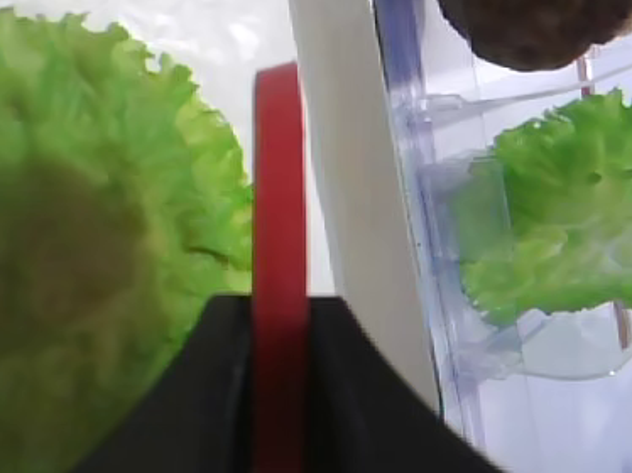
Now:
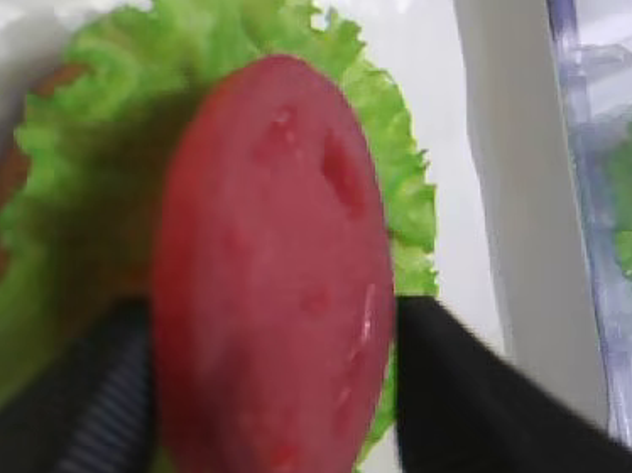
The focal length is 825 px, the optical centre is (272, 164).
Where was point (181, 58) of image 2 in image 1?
[10, 92]
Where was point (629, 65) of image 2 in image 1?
[466, 112]
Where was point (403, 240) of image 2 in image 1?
[236, 265]
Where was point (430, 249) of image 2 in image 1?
hidden
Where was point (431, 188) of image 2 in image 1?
hidden
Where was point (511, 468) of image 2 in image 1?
on the gripper
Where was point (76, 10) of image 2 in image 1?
out of view
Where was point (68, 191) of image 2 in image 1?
out of view
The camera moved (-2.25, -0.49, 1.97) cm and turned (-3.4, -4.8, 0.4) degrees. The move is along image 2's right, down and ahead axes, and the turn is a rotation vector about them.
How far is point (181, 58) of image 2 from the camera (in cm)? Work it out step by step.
Same point in image 1: (10, 92)
Lens distortion: small
Without the rotation = (10, 92) rotated by (3.4, 4.8, -0.4) degrees = (82, 46)
Shift in x = 82 - 181 = -99 px
Pixels from centre = 82 - 272 = -190 px
Depth = (focal length × move right - pixels from centre × move ahead) / shift = (825 × (-2.25) - (-190) × 1.97) / (-99) = (-1856.25 - (-374.3)) / (-99) = -1481.95 / (-99) = 15.0 cm
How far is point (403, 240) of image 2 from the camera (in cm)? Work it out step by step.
Same point in image 1: (236, 265)
Lens distortion: small
Without the rotation = (236, 265) rotated by (3.4, 4.8, -0.4) degrees = (306, 216)
Shift in x = 306 - 403 = -97 px
Pixels from centre = 306 - 272 = 34 px
Depth = (focal length × move right - pixels from centre × move ahead) / shift = (825 × (-2.25) - 34 × 1.97) / (-97) = (-1856.25 - 66.98) / (-97) = -1923.23 / (-97) = 19.8 cm
